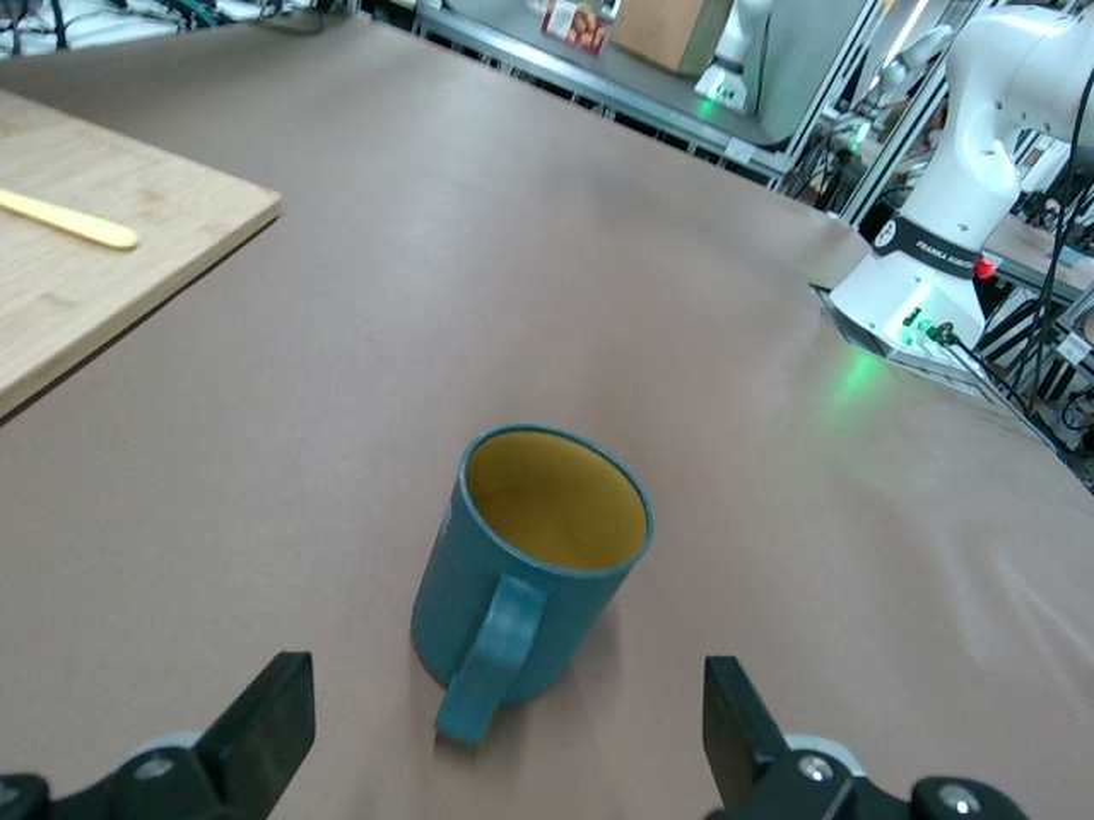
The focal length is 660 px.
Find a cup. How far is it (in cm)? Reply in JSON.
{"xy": [534, 573], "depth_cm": 22.3}
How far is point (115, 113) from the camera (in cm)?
59.9
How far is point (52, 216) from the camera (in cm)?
40.5
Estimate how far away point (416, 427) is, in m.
0.41
